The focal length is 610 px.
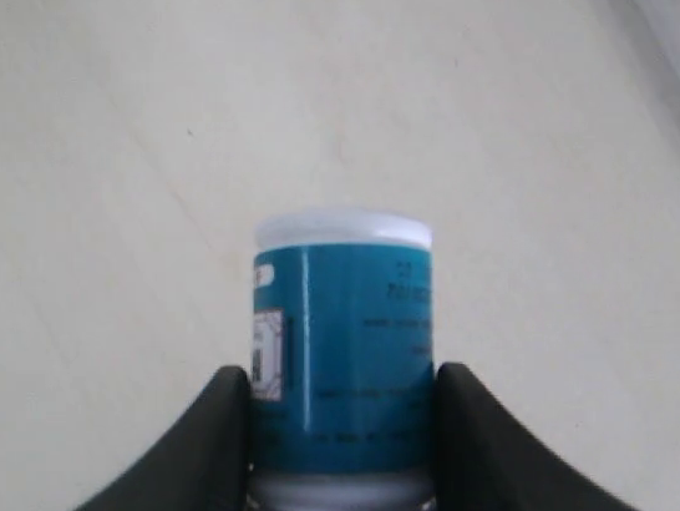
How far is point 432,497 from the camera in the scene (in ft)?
0.347

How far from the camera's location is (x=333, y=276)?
0.106 metres

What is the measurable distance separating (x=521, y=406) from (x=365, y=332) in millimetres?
143

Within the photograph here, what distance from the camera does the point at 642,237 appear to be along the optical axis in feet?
0.832

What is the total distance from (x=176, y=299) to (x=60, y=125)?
70 mm

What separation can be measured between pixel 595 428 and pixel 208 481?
18.9 centimetres

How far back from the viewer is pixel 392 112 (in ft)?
0.779

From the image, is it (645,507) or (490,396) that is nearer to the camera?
(490,396)

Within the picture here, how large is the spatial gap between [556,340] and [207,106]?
6.15 inches

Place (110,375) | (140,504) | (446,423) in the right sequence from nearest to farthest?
(140,504), (446,423), (110,375)

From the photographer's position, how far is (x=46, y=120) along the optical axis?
0.672 feet

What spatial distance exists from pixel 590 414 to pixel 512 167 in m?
0.099

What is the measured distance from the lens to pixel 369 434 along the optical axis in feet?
0.332

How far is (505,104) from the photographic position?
25.1 centimetres

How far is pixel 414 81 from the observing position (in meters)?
0.242

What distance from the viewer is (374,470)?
100 mm

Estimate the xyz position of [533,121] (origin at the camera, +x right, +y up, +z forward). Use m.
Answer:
(0.080, 0.055, 0.252)

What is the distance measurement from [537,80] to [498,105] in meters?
0.023

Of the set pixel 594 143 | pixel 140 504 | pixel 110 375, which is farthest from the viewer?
pixel 594 143

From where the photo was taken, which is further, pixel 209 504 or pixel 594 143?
pixel 594 143

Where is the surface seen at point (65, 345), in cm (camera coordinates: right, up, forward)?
(-8.5, -2.8, 19.3)

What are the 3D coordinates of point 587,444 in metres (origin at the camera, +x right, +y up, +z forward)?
(0.091, -0.070, 0.229)

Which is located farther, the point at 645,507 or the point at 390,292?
the point at 645,507
